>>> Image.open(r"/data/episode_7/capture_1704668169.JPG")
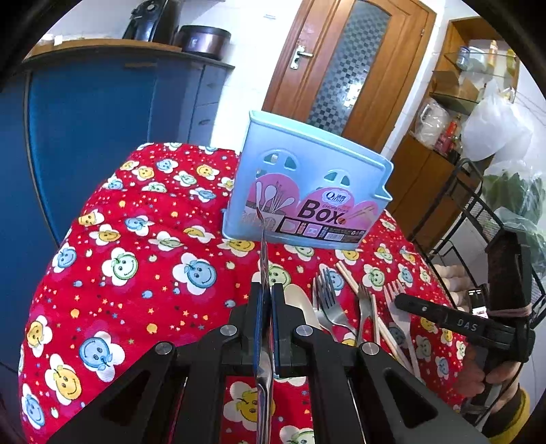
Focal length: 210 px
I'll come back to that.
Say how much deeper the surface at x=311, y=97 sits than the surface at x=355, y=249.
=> 32.9 in.
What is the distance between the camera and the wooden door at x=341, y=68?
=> 38.0 in.
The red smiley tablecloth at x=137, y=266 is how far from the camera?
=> 6.5 in.
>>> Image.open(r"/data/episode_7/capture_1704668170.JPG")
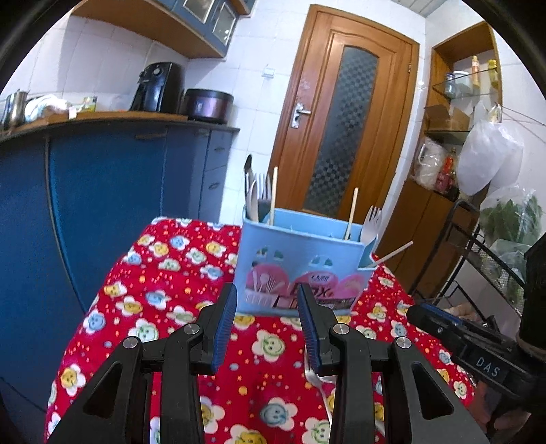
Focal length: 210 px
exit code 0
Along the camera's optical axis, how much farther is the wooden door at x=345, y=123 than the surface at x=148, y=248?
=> 33.7 in.
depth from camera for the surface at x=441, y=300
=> 20.7 in.
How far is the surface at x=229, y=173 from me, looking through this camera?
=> 57.8 in.
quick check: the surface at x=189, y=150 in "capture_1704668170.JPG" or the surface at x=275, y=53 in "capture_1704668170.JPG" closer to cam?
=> The surface at x=189, y=150 in "capture_1704668170.JPG".
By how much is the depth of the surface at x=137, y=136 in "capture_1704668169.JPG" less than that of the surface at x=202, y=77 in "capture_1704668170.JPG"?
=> 24.4 in.
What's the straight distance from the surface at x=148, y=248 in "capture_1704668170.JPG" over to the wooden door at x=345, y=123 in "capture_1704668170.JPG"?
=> 53.7 in.
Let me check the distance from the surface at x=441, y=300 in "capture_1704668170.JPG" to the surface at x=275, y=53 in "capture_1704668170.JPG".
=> 65.0 in.
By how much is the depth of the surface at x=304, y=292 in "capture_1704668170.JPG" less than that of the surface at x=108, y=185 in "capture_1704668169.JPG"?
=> 5.6 in.
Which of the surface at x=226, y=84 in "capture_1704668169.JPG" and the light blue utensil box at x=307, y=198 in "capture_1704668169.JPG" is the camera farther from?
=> The surface at x=226, y=84 in "capture_1704668169.JPG".
